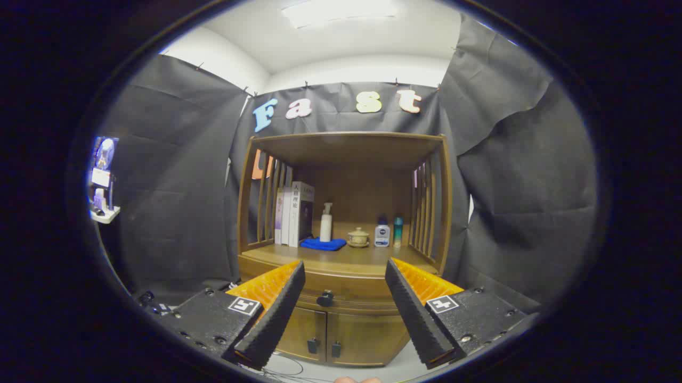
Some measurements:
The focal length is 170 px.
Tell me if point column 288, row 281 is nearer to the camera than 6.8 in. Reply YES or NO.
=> YES
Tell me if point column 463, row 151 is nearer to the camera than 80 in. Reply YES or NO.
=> YES
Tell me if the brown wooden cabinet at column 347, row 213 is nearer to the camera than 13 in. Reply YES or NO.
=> NO
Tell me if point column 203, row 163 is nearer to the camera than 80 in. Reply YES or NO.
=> YES
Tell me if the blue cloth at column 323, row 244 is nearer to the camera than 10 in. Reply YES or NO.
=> NO
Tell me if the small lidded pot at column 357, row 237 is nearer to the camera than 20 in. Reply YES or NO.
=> NO
